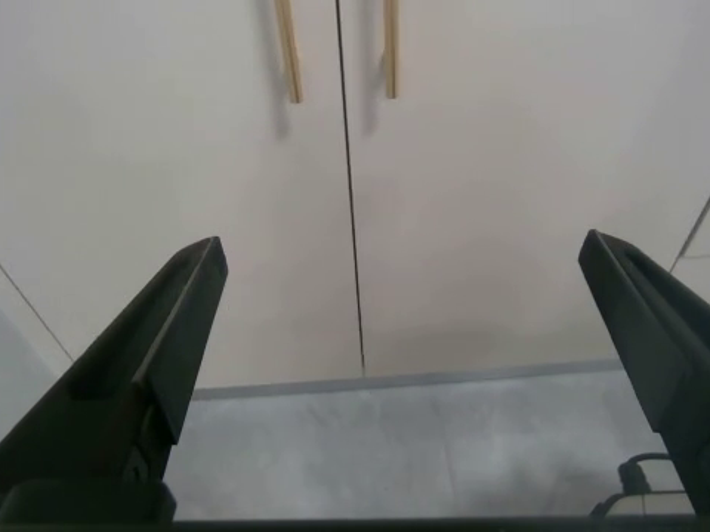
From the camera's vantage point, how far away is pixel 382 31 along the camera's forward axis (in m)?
0.372

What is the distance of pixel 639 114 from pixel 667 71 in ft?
0.132

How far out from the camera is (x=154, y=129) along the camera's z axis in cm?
41.8

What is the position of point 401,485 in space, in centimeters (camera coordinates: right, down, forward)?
(6.5, 31.1, 68.0)

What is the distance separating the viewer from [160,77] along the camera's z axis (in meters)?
0.389

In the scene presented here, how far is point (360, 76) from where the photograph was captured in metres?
0.393

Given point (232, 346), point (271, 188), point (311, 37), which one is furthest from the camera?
point (232, 346)

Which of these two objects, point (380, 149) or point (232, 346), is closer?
point (380, 149)

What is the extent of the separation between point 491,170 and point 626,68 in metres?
0.139

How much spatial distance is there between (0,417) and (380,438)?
483 millimetres

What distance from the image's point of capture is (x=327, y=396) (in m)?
0.779

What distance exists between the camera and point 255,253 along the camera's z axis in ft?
1.692

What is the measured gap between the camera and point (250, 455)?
71.3 cm

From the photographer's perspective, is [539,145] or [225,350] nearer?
[539,145]

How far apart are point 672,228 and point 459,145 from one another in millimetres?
285

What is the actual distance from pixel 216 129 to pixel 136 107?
0.212 feet

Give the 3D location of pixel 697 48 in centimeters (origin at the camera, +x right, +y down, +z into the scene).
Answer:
(28.4, -18.1, 39.3)

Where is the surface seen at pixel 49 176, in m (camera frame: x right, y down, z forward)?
(-0.279, -0.082, 0.449)

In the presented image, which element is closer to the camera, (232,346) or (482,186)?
(482,186)

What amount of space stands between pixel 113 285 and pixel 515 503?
23.17 inches

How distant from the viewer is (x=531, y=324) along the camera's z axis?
63.8 cm

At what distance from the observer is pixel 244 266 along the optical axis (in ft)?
1.732

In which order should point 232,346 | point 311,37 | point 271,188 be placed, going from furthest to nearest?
point 232,346 → point 271,188 → point 311,37
